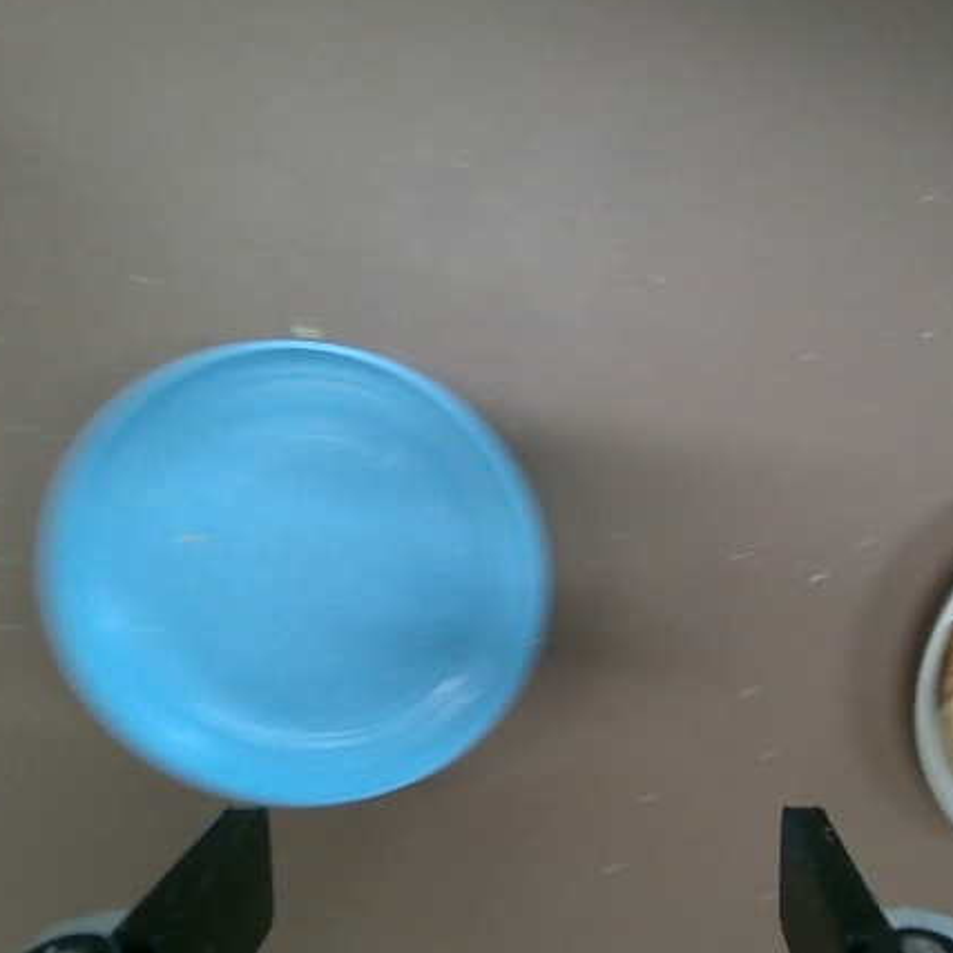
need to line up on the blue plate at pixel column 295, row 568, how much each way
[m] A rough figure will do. Move 0.11m to the left and 0.01m up.
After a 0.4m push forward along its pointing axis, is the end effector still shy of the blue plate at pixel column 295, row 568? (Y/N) N
